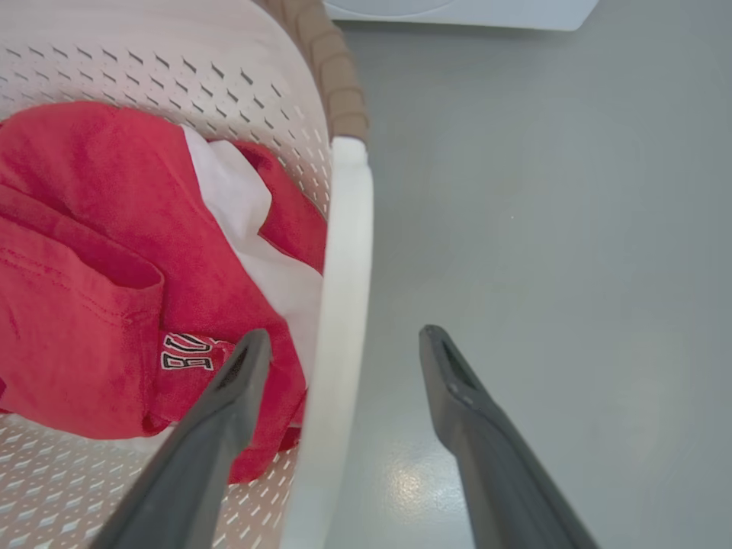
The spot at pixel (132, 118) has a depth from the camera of 16.2 centimetres.
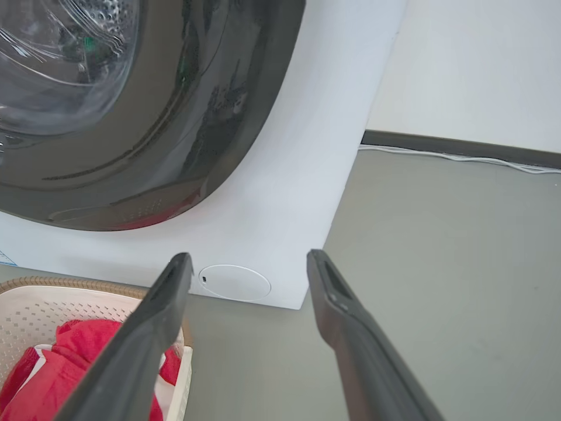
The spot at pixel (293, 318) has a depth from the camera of 46.9 centimetres.
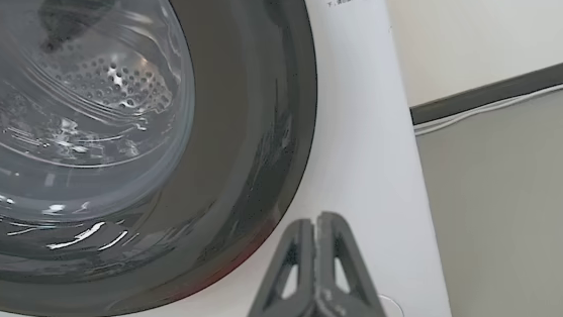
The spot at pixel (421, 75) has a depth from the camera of 83.2 centimetres.
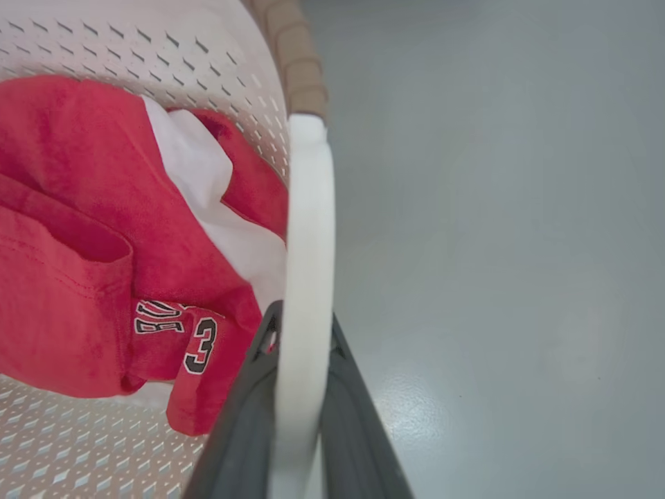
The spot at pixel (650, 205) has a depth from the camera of 22.6 centimetres.
